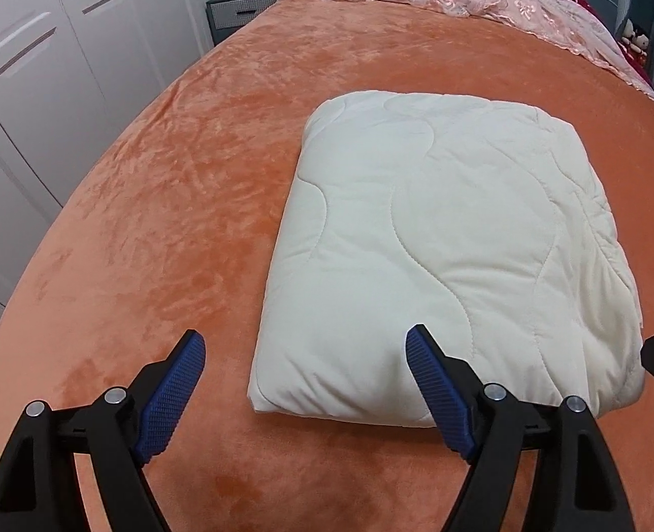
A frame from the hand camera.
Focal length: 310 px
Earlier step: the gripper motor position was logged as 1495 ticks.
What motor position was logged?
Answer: 1495 ticks
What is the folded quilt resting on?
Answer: The folded quilt is resting on a fuzzy orange cover.
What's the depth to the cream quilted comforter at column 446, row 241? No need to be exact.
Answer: 16 cm.
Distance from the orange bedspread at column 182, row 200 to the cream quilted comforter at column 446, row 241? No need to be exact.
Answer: 28 cm.
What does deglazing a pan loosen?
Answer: Browned bits stuck to the bottom
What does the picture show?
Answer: A folded white quilted comforter lies on an orange plush surface, with black gripper fingers with blue pads in front of it and white panelled doors at the upper left.
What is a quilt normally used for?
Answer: A quilt is normally used to keep someone warm in bed.
